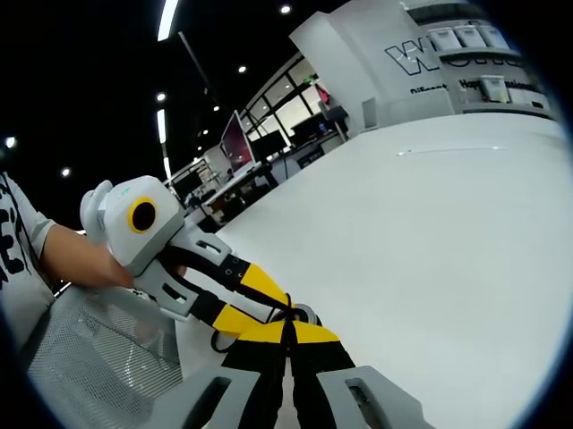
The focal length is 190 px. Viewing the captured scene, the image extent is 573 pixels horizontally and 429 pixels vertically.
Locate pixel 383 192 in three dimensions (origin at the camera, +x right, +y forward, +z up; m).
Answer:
(0.151, 0.270, 0.055)

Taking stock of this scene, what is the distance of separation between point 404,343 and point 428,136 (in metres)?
0.574

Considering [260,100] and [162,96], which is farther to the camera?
[260,100]

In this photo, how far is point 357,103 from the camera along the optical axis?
1784mm

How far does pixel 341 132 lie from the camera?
2.137 metres

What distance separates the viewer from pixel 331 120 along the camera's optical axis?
2051mm

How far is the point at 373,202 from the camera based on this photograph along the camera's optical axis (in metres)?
0.262

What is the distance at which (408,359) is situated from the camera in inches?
3.07

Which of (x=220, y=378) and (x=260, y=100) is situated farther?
(x=260, y=100)

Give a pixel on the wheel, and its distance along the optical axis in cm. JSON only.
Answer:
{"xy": [306, 314], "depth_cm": 13.4}

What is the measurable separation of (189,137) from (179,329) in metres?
4.494

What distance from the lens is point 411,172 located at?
27.9 cm

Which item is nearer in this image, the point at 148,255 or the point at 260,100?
the point at 148,255

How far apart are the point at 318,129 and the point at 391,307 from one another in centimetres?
273.1

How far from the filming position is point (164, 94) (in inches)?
68.34

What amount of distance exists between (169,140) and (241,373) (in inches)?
171.31

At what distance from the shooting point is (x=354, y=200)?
297 mm

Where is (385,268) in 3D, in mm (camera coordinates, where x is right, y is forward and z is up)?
(88, 154, -38)
